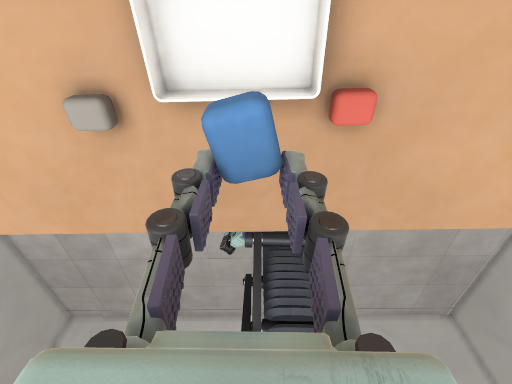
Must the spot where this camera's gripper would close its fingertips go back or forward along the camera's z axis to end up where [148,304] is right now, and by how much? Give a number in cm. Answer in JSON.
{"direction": "back", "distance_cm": 7.1}

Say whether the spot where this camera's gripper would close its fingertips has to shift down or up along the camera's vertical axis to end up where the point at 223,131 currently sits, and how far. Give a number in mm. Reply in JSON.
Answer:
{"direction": "up", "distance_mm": 23}

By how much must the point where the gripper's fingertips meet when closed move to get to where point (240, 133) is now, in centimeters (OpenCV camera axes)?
(-0.4, -2.2, -2.3)

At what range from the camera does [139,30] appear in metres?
0.21

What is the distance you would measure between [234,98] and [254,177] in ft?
0.13

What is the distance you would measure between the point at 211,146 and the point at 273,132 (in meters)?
0.03

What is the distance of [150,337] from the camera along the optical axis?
68 mm

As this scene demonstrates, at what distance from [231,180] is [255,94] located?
44 mm

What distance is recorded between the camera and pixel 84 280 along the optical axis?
5.816 ft

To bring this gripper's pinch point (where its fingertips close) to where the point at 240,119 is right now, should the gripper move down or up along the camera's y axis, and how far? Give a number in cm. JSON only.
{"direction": "up", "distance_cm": 2.7}

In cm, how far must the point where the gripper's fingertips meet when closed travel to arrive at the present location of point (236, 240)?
105.1

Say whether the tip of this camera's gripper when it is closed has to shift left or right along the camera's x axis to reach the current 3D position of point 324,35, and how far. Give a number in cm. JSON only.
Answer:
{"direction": "right", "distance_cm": 6.1}

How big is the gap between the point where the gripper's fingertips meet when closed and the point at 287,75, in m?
0.17

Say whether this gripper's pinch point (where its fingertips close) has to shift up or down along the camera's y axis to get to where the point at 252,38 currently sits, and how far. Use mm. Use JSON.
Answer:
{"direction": "up", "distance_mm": 142}

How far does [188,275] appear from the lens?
1.73 m

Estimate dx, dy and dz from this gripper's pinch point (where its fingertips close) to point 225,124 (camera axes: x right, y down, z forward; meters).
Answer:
(-0.011, -0.025, -0.025)

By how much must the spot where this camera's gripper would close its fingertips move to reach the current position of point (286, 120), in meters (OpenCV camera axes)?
(0.038, -0.077, 0.150)

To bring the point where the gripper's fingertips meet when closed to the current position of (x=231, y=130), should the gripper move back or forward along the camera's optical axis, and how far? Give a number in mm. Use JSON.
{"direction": "back", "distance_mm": 23}

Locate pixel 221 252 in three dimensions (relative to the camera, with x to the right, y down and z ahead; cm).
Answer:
(-21.9, 38.4, 159.6)

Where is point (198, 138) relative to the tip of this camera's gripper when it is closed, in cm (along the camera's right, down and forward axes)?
(-6.6, -5.9, 16.3)
